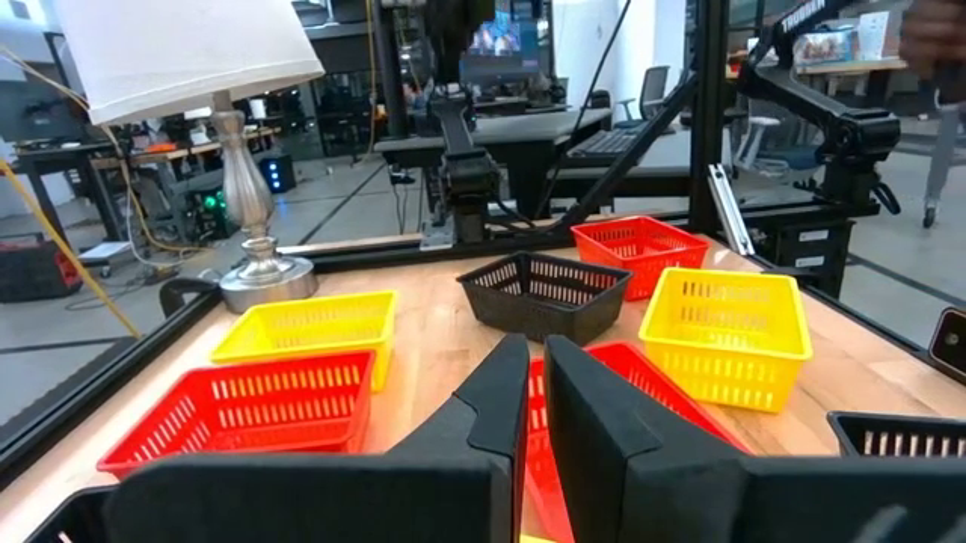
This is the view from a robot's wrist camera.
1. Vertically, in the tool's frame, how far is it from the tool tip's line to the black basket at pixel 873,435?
Down 11.6cm
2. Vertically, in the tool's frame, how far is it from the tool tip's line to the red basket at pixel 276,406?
Down 17.3cm
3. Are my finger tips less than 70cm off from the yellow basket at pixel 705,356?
Yes
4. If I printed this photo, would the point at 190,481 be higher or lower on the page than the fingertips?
Lower
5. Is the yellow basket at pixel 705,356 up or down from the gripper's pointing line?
Down
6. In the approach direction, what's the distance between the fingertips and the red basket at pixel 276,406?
22.9cm
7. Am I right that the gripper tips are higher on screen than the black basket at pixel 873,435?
Yes
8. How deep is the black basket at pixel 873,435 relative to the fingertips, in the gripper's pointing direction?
12.2cm
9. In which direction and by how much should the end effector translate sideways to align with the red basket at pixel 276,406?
Left 17.7cm
